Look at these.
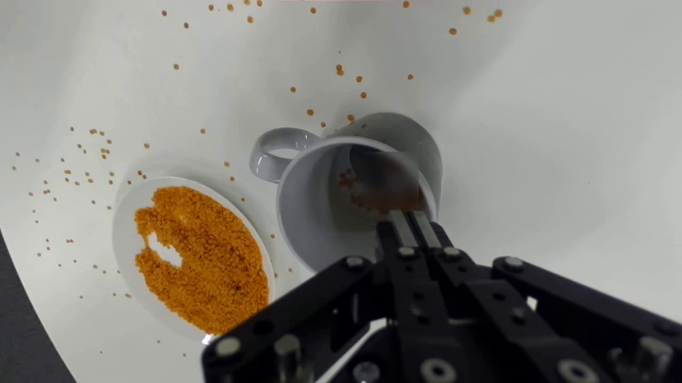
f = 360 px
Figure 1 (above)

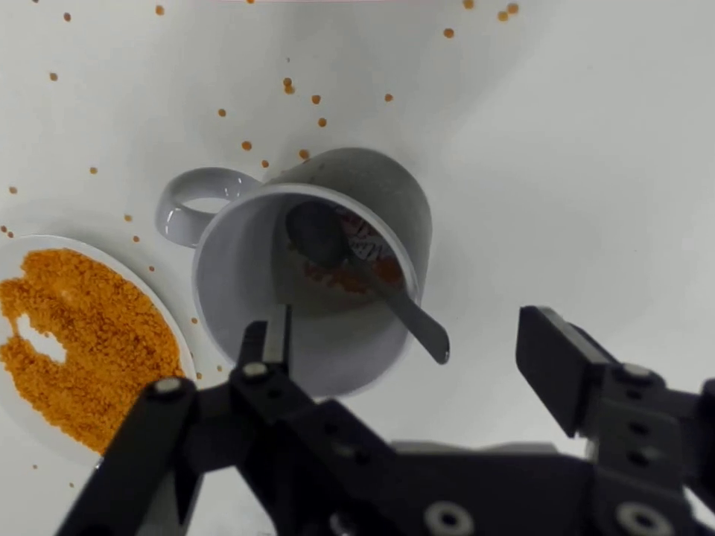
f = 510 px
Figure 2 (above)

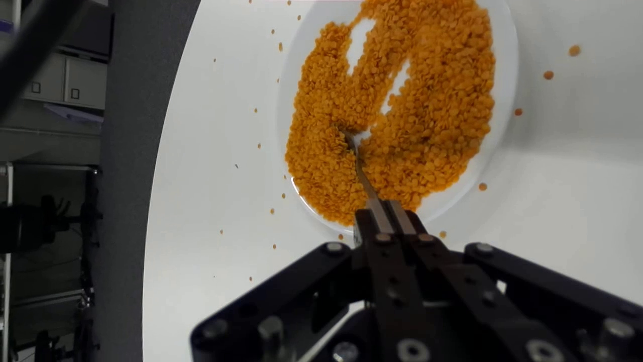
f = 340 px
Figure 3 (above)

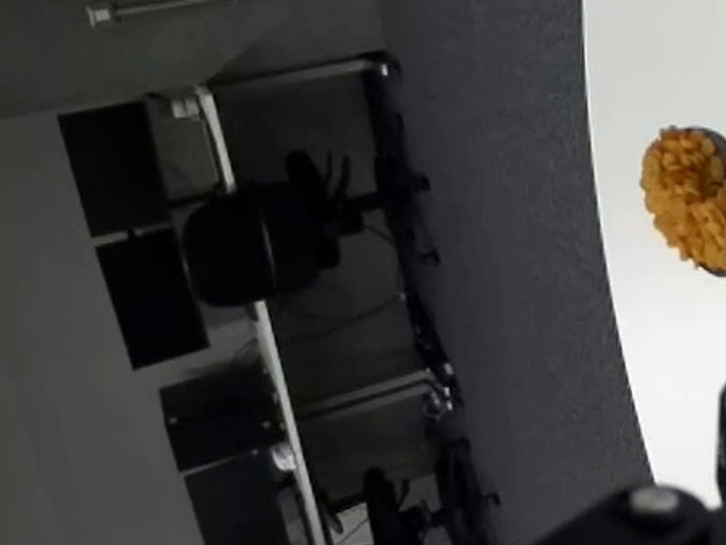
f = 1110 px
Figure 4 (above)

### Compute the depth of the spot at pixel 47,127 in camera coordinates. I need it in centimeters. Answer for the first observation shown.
38 centimetres

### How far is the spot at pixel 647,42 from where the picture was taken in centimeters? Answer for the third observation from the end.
23 centimetres

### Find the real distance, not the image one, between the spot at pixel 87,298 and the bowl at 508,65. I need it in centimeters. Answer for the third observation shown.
474 centimetres

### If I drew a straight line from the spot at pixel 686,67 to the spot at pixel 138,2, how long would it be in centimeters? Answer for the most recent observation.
393 centimetres

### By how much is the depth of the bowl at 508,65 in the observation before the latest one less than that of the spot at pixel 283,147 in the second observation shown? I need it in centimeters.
10 centimetres

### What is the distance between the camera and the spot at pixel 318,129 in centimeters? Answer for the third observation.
27 centimetres

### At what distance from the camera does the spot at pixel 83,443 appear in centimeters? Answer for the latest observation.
500 centimetres

